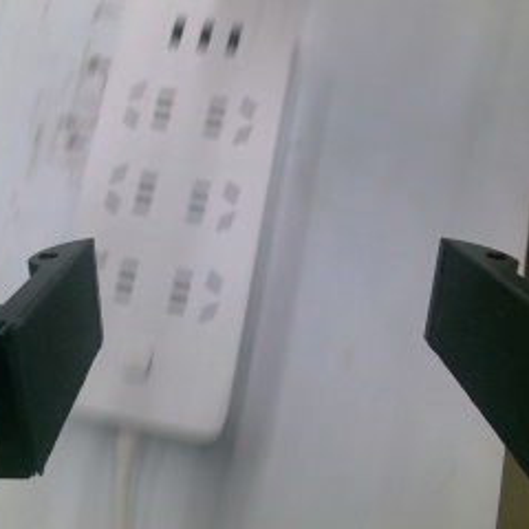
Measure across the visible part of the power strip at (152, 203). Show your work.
Real size: about 8.6 cm
Opposite edges: (79, 190), (259, 223)
Size in the image = sqrt((259 - 79)^2 + (223 - 190)^2) = 183 px
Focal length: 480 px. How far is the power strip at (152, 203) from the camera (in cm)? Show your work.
Depth = focal length * real size / size in the image = 480 * 8.6 / 183 = 22.6 cm
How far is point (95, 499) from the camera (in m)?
0.231
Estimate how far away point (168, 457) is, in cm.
23.2
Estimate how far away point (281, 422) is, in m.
0.231
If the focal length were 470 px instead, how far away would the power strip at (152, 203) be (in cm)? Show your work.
Depth = focal length * real size / size in the image = 470 * 8.6 / 183 = 22.1 cm
